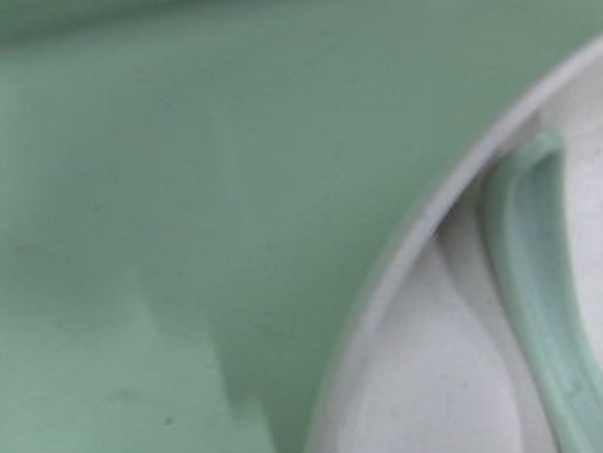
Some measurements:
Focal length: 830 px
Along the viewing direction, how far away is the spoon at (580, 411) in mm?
About 199 mm

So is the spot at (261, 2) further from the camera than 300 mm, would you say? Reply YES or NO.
NO

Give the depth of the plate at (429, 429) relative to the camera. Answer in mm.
About 187 mm

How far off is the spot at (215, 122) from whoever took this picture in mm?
About 189 mm

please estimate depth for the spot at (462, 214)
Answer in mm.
About 183 mm

